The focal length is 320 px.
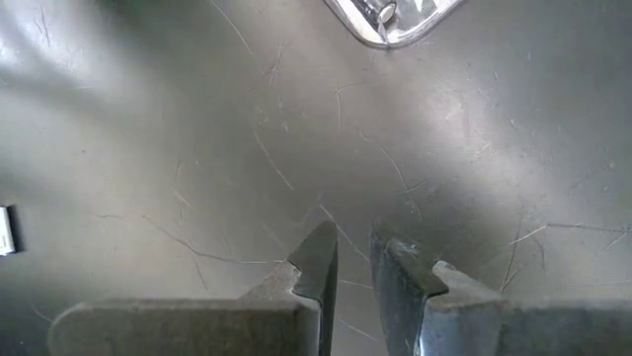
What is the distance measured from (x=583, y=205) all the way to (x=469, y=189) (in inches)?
1.80

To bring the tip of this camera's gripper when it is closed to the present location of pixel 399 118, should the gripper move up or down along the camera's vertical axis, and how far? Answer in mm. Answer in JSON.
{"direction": "up", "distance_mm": 50}

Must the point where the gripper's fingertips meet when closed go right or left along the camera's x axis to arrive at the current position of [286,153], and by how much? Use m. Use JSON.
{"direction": "left", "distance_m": 0.029}

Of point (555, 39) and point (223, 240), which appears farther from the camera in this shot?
point (223, 240)

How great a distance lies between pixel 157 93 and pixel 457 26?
0.648ft

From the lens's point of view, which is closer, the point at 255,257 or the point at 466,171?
the point at 466,171

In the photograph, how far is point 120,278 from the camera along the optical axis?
233 millimetres

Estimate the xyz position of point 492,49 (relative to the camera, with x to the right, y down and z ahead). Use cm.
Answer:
(8.4, -6.2, 15.3)

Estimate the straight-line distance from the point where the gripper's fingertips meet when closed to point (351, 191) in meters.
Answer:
0.067

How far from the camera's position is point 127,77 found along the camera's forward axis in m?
0.238

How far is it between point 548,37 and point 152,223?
0.255 m

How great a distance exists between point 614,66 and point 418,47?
0.272 feet

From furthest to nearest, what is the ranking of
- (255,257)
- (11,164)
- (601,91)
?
(11,164)
(255,257)
(601,91)

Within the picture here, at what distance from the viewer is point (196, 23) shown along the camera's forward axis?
21.8 centimetres

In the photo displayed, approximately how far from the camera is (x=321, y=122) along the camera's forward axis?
183 millimetres

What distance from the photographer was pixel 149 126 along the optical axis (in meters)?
0.229

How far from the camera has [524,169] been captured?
0.146m

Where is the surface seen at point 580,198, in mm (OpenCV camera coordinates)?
(114, 8, 138)

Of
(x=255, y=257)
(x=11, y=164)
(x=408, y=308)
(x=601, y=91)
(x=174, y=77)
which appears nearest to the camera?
(x=408, y=308)

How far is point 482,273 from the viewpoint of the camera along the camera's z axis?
0.151 metres

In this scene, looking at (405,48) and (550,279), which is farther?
(405,48)

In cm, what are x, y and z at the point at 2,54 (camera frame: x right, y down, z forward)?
(-28.9, -11.4, 29.1)

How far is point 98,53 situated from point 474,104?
27.5cm

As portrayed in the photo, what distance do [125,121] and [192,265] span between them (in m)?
0.120

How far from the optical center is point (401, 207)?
16.5cm

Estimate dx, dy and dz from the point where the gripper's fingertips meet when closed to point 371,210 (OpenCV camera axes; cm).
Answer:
(1.8, -0.2, 6.1)

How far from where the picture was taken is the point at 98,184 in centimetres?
24.5
